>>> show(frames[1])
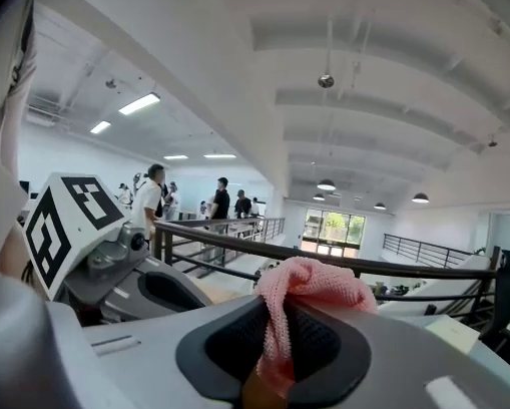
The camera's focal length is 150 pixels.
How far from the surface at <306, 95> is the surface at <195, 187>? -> Approx. 18.6 ft.
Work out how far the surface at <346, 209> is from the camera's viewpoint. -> Approx. 19.6 ft.
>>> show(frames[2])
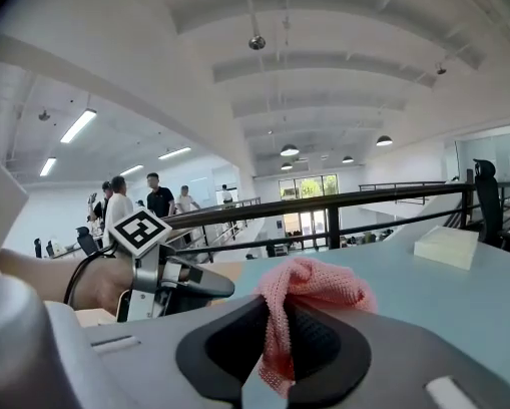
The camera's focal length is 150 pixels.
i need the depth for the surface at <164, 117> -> Approx. 5.5 ft.
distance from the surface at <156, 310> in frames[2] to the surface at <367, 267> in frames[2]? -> Approx. 2.2 ft.
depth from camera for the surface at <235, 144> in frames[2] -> Approx. 15.2 ft.
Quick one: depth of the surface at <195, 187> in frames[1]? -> Approx. 22.3 ft.
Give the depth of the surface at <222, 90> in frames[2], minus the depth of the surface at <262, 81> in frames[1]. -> 2.8 ft.
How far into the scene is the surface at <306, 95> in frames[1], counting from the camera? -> Approx. 9.3 ft.
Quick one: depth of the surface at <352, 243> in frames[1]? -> Approx. 19.2 ft.
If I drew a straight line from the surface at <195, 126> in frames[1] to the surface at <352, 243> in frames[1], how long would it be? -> Approx. 25.8 ft.
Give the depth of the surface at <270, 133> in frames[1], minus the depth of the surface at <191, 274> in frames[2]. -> 11.0 ft.
